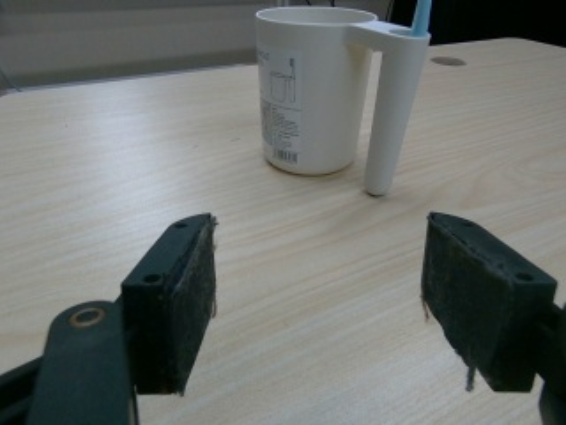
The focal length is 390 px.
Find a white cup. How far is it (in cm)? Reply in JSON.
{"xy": [317, 41], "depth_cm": 21.4}
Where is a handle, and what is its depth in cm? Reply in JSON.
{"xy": [384, 38], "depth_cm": 19.7}
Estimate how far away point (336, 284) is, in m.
0.19
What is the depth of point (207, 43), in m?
1.55
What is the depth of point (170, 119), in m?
0.35
